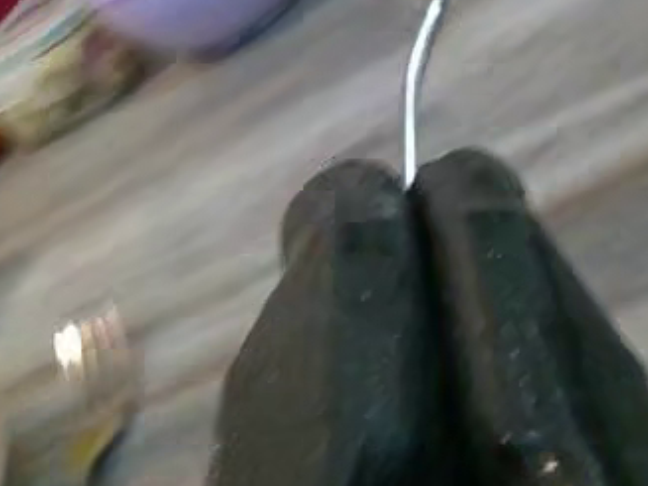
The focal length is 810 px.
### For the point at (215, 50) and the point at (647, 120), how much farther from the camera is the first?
208 millimetres

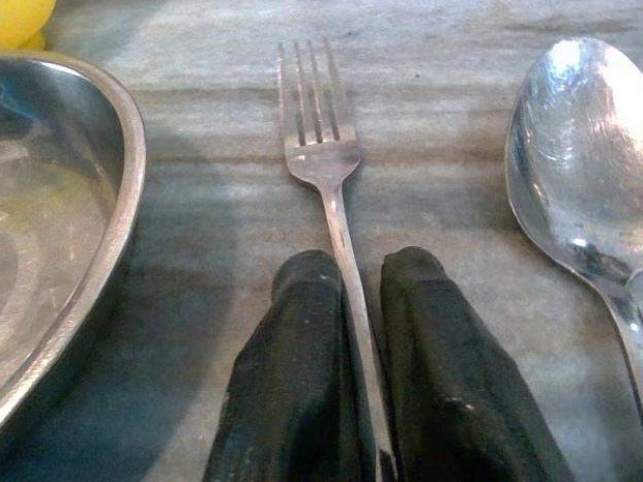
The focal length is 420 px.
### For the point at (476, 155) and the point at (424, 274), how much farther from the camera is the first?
30 millimetres

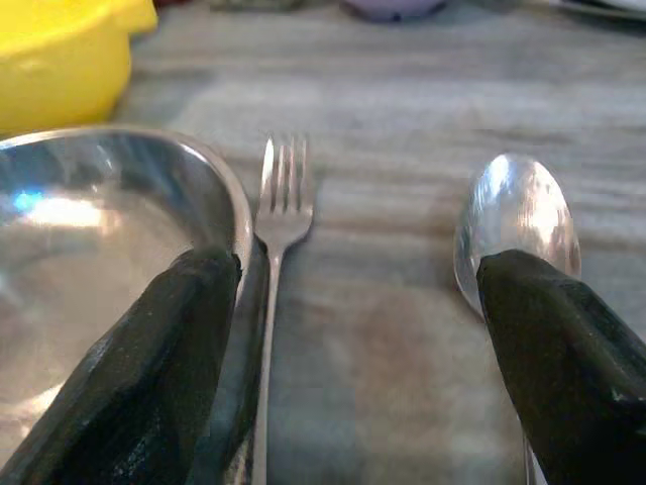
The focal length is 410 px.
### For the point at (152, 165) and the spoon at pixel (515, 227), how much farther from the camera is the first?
29 millimetres

